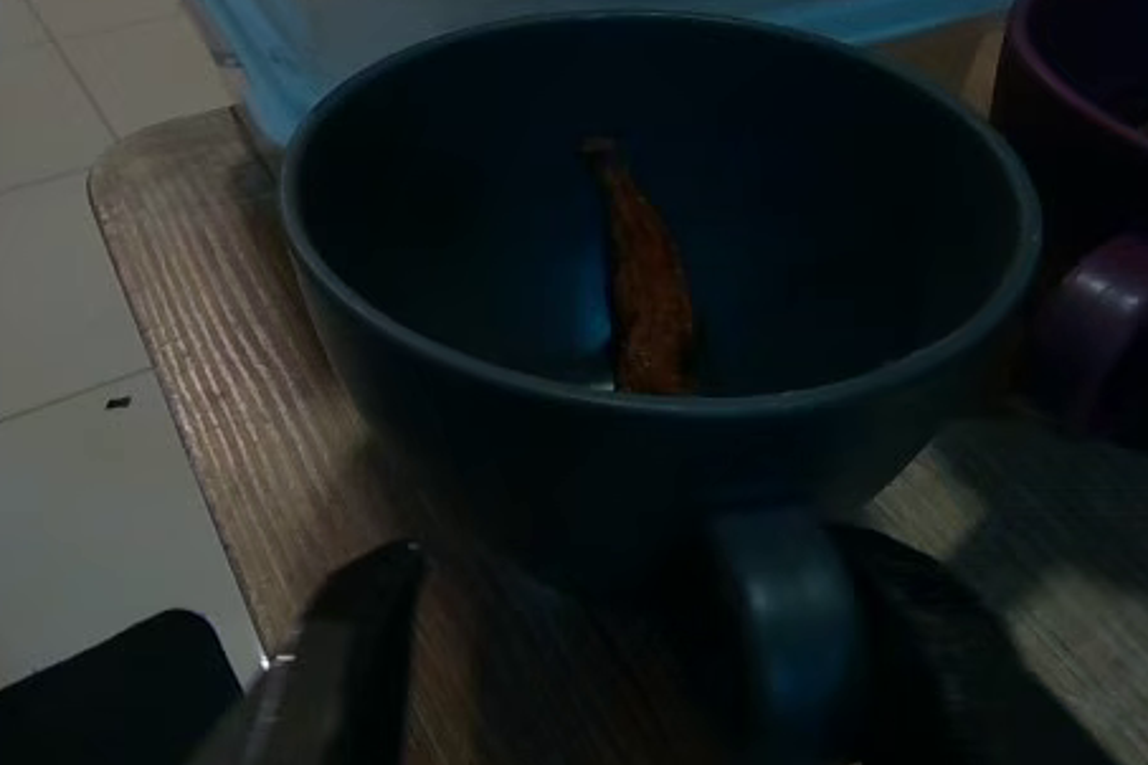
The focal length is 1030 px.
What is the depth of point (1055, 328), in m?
0.16
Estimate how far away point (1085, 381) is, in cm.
15.7
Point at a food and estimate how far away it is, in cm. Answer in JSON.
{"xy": [650, 305], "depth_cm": 18.1}
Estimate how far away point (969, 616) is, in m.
0.09
